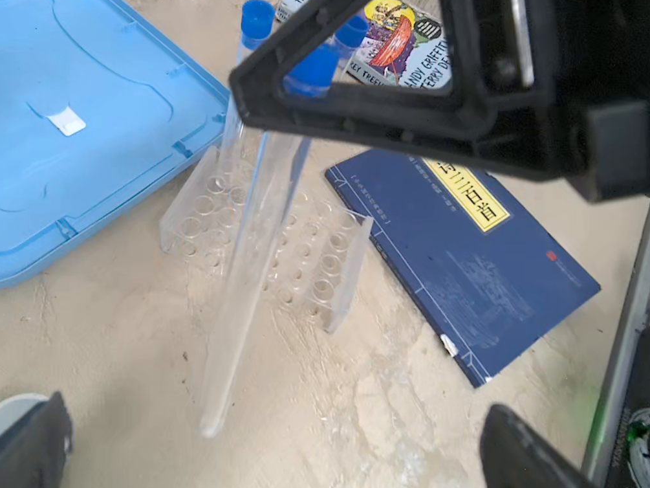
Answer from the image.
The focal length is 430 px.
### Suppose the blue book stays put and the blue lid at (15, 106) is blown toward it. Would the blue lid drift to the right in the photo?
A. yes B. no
A.

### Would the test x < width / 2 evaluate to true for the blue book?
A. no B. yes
A.

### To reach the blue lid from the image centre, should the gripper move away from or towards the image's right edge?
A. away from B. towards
A.

